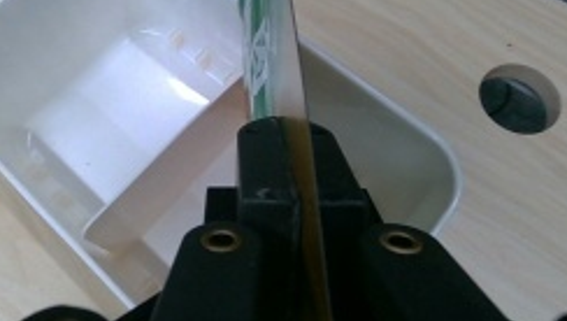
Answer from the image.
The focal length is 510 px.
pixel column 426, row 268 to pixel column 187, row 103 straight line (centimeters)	27
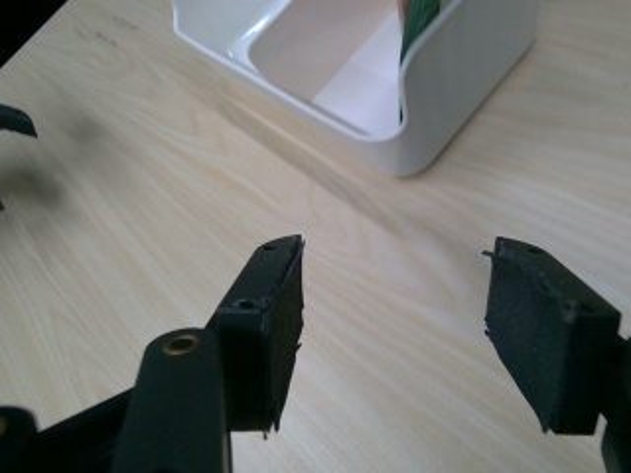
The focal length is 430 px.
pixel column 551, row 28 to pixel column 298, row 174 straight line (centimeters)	18
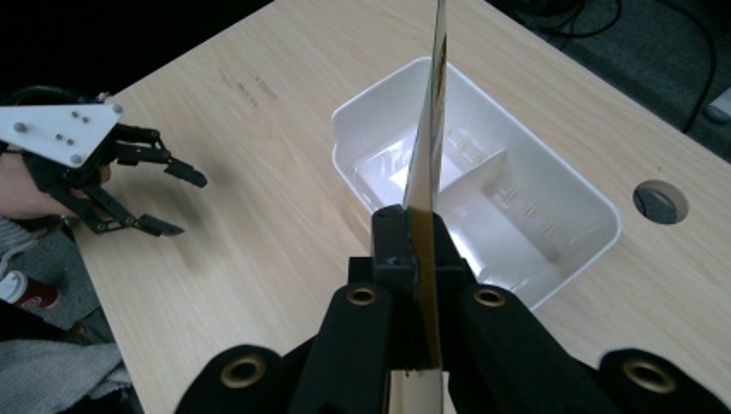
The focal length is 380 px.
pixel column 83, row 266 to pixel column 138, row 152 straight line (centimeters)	103
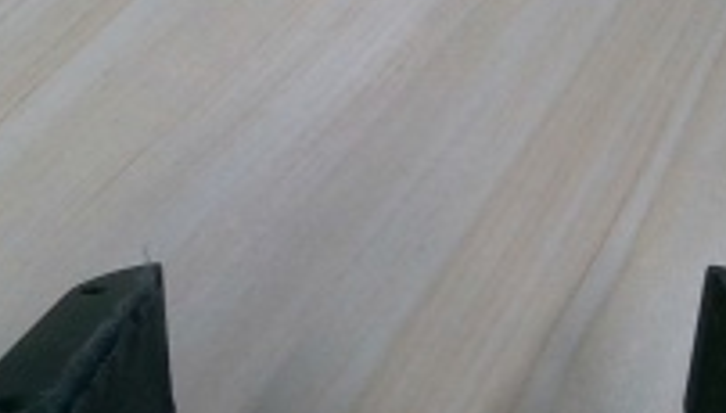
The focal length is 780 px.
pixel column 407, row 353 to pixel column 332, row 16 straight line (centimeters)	7
